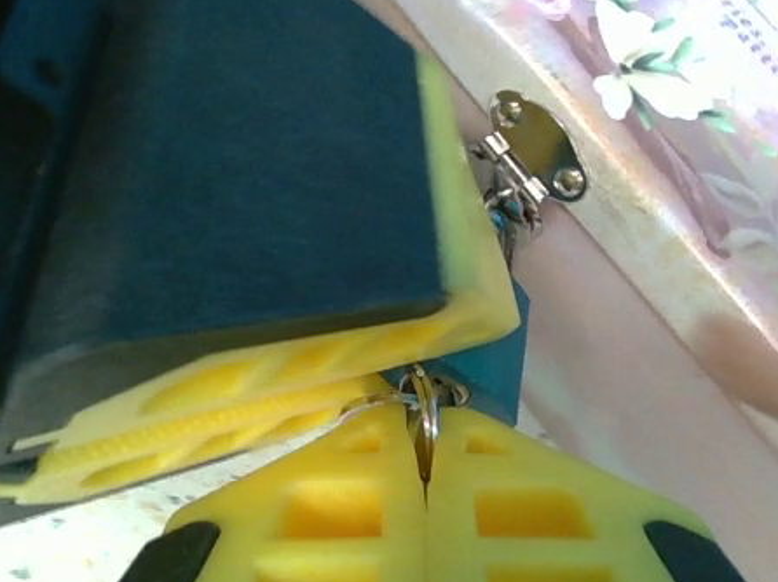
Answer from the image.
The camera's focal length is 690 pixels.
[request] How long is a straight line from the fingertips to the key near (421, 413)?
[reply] Close to 0.3 in.
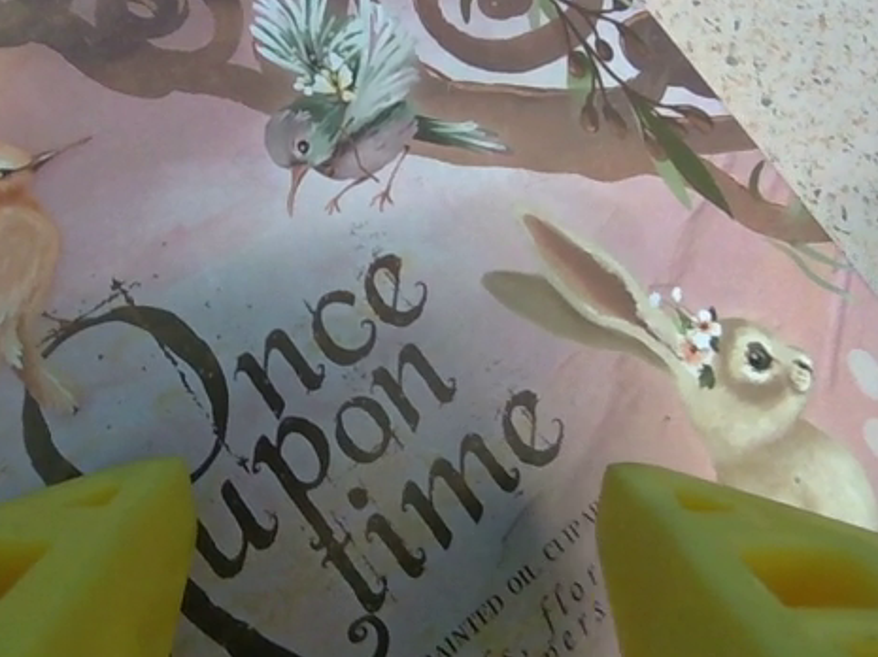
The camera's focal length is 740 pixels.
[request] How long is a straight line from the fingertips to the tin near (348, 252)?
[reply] Close to 1.4 in.
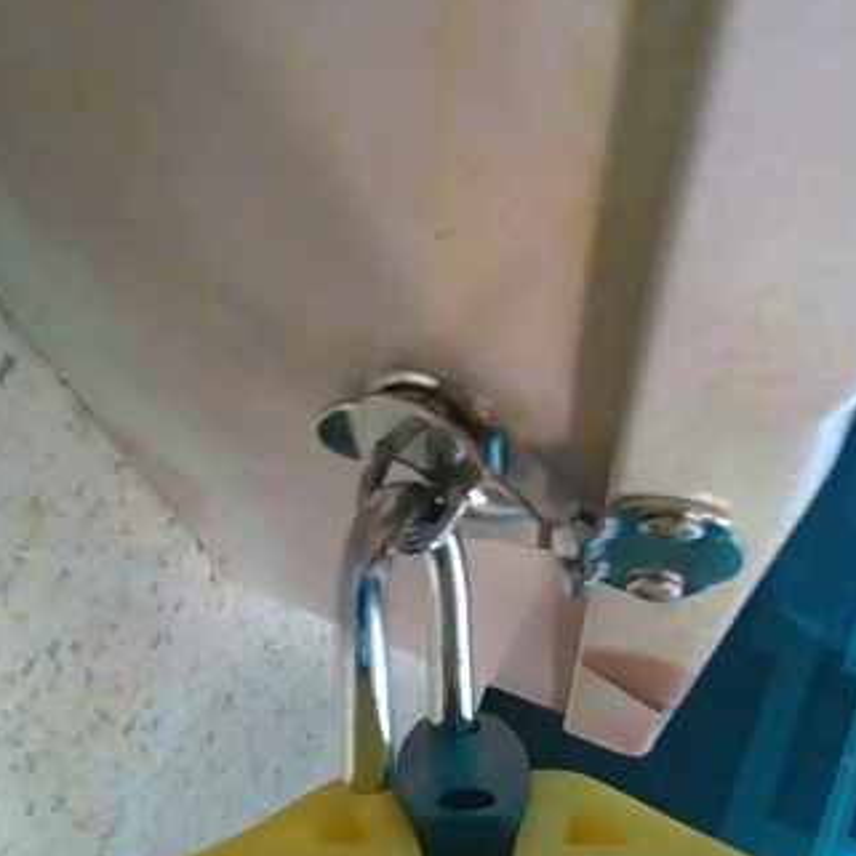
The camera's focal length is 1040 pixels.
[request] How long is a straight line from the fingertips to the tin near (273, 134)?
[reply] Close to 2.4 in.
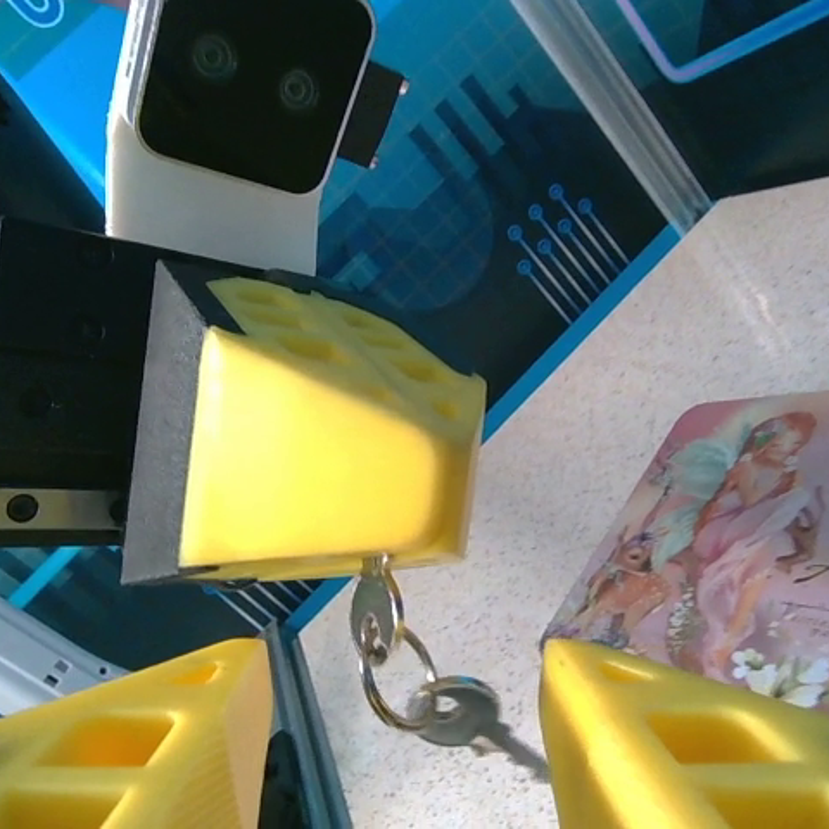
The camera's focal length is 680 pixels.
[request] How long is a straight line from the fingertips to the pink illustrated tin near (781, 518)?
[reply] Close to 10.2 in.
